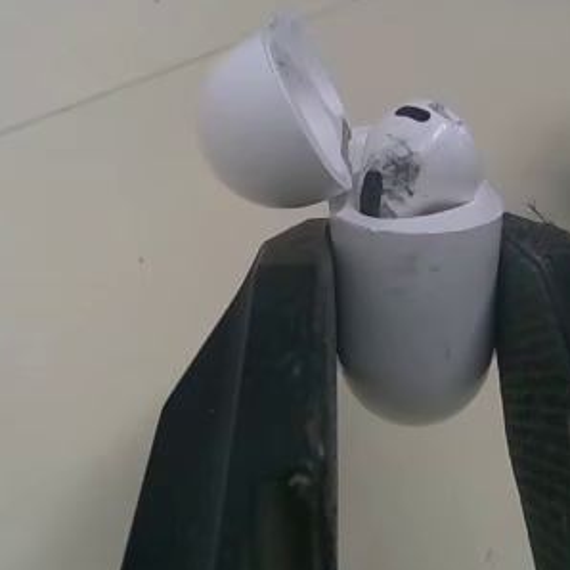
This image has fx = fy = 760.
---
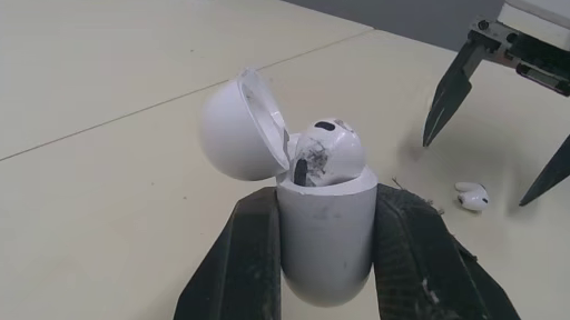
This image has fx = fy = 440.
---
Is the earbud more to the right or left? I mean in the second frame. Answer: right
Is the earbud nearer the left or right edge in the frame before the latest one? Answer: right
